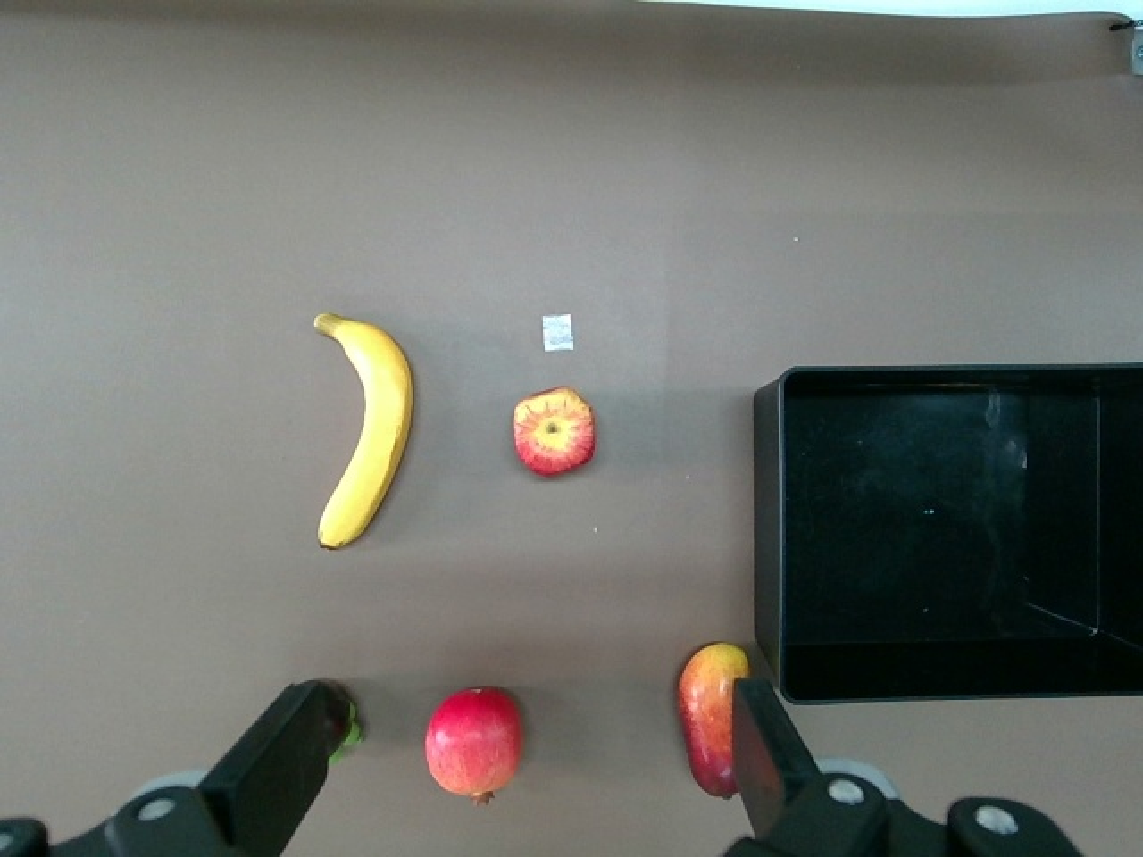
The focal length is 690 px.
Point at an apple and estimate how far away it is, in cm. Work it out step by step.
Pixel: (554, 420)
Opposite edges: (545, 392), (565, 472)
Span in pixels = √((565 − 545)² + (472 − 392)²) = 82 px
Physical span ≈ 6.2 cm
Distance from the camera = focal length × physical span ÷ span in pixels = 690 × 6.2 ÷ 82 = 52.2 cm
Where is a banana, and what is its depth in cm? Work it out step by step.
Pixel: (379, 361)
Opposite edges: (362, 321), (366, 525)
Span in pixels = √((366 − 362)² + (525 − 321)²) = 204 px
Physical span ≈ 16.4 cm
Distance from the camera = focal length × physical span ÷ span in pixels = 690 × 16.4 ÷ 204 = 55.5 cm
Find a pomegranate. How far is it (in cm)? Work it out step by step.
Pixel: (474, 740)
Opposite edges: (431, 718), (519, 762)
Span in pixels = √((519 − 431)² + (762 − 718)²) = 98 px
Physical span ≈ 7.6 cm
Distance from the camera = focal length × physical span ÷ span in pixels = 690 × 7.6 ÷ 98 = 53.5 cm
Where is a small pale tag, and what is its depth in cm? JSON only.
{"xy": [558, 325], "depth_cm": 58.1}
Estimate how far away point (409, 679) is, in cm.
58.3
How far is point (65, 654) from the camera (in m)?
0.577
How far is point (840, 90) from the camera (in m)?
0.581
